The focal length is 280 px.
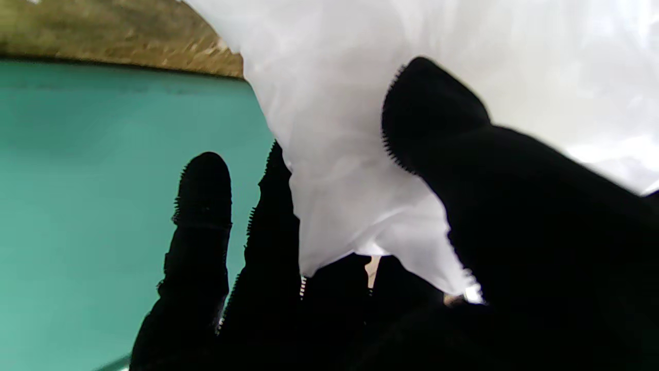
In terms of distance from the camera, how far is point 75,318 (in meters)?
0.117

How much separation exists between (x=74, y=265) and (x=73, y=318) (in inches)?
0.85

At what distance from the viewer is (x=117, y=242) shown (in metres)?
0.132

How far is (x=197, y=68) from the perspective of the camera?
17.6 cm

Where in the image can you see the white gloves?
[360, 129]

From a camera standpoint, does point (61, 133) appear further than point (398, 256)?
Yes

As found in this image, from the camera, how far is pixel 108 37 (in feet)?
0.416

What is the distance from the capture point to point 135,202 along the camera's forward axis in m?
0.140

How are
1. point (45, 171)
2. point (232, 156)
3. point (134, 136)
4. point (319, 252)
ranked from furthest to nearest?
1. point (232, 156)
2. point (134, 136)
3. point (45, 171)
4. point (319, 252)

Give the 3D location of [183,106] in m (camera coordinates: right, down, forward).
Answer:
(-0.079, -0.045, 0.163)

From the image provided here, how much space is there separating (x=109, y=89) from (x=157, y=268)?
3.65 inches

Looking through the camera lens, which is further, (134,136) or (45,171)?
(134,136)

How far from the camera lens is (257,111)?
199 millimetres

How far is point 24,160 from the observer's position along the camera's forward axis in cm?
11.6

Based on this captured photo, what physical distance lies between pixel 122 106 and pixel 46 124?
0.031 meters

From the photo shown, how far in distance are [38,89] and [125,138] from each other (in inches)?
1.48

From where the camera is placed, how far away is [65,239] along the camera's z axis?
12.0 cm

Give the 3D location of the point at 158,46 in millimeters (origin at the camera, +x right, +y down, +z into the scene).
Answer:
(-84, -71, 145)

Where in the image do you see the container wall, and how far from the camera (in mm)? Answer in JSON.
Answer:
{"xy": [102, 180], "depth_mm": 132}
